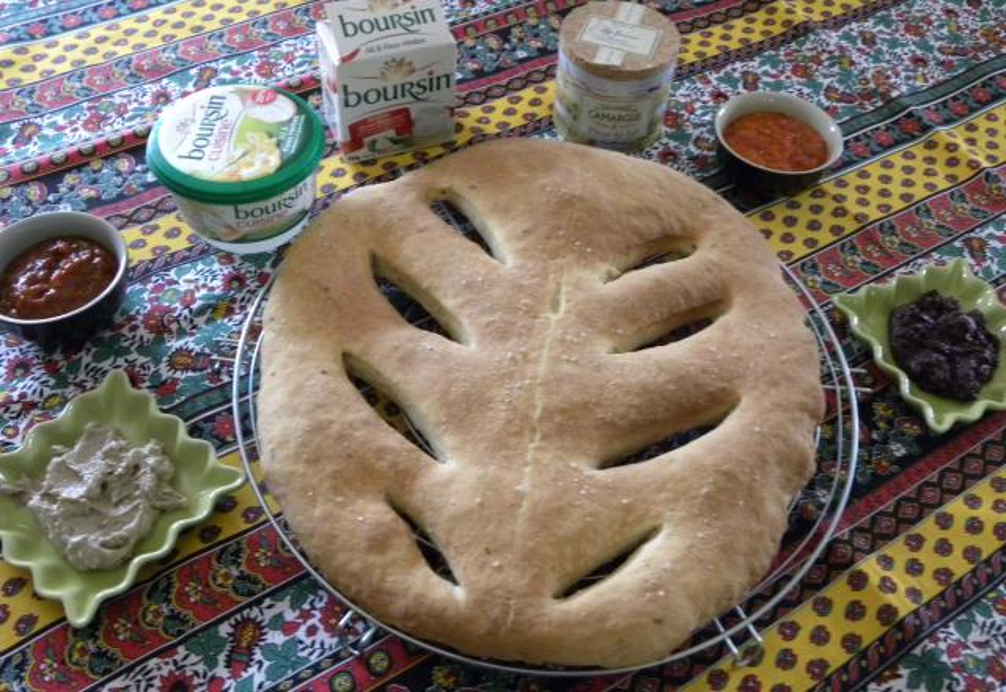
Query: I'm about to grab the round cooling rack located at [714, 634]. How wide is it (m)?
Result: 0.334 m wide.
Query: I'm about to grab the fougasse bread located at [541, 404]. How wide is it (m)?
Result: 0.280 m wide.
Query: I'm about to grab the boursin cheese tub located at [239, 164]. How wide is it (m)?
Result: 0.103 m wide.
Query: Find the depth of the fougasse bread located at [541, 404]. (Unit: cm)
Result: Somewhere near 71.5 cm.
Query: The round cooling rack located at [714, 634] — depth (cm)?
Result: About 70.3 cm from the camera.
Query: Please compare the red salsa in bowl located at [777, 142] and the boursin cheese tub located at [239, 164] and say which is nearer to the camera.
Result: Should be the boursin cheese tub.
